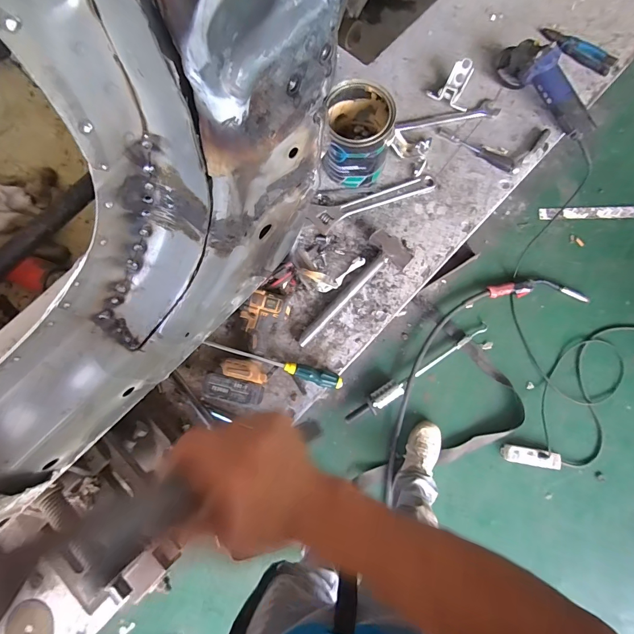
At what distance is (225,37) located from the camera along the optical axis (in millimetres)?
174

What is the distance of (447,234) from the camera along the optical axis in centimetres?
84.7

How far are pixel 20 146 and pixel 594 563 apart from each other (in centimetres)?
174.4

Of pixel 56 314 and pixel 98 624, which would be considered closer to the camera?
pixel 56 314

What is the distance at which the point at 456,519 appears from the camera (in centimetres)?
118.7

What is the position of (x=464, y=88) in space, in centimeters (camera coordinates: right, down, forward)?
(38.5, -59.6, 93.8)

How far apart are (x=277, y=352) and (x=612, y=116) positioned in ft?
5.82

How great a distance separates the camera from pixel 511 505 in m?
1.18

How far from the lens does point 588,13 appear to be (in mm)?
1000

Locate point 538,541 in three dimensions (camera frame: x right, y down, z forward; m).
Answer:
(0.706, 0.715, 1.142)

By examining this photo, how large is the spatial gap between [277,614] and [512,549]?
3.109 feet

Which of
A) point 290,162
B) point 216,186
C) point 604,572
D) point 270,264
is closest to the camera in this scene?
point 216,186

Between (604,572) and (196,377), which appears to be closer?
(196,377)

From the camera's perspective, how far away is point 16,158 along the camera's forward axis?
53.2 cm

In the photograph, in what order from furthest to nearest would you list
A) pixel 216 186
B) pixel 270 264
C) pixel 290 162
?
pixel 270 264
pixel 290 162
pixel 216 186

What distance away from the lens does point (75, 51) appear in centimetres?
19.9

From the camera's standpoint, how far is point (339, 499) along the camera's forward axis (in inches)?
10.36

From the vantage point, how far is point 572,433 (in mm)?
1221

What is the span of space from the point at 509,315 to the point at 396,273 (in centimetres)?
72.3

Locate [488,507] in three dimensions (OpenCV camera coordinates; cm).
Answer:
(57.0, 63.3, 119.2)

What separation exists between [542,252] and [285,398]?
3.872 feet

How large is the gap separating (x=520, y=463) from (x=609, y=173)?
120.1 cm
